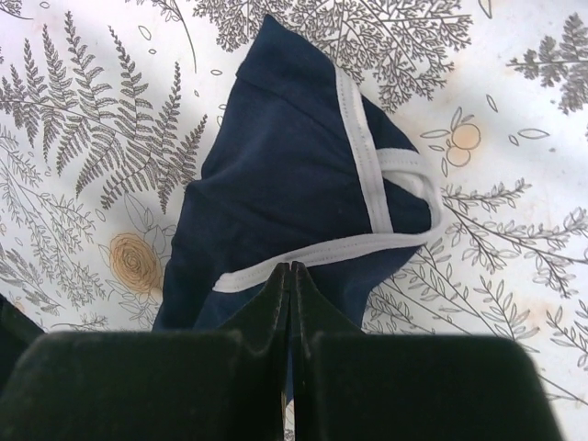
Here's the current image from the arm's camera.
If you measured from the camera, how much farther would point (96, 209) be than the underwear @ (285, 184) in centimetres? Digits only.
6.4
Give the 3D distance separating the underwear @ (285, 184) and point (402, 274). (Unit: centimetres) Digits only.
6.5
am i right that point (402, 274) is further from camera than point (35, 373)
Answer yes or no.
Yes.
